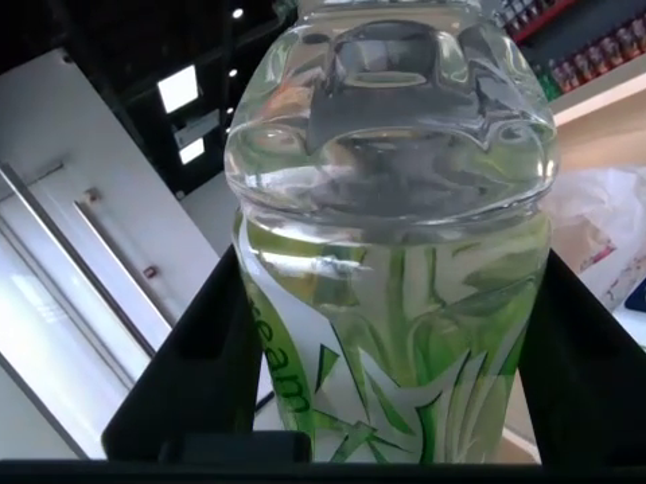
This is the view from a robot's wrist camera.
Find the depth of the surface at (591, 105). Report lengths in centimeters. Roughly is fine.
about 62 centimeters
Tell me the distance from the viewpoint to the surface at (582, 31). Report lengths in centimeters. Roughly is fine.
about 206 centimeters
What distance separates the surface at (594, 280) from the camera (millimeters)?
about 457 millimeters
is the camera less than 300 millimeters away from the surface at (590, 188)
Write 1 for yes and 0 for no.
0
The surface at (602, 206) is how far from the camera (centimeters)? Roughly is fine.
about 60 centimeters
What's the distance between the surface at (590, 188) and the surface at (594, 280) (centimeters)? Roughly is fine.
about 22 centimeters
